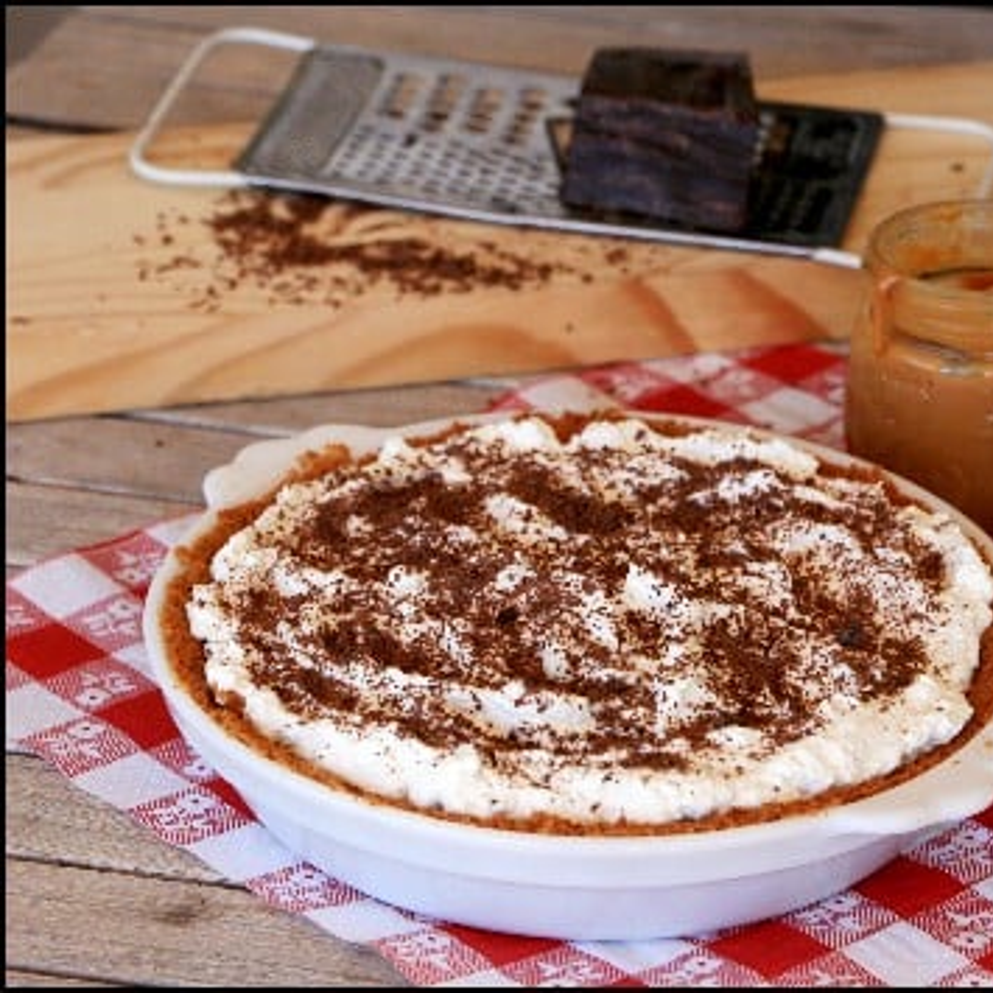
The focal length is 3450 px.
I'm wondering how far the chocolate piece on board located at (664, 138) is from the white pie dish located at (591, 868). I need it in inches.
16.5 inches
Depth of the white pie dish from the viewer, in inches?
34.7 inches
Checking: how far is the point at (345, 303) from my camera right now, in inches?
47.2 inches
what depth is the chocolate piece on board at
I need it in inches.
48.7 inches
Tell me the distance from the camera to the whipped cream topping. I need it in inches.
37.9 inches
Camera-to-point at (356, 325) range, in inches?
47.1 inches
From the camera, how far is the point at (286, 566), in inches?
38.9 inches
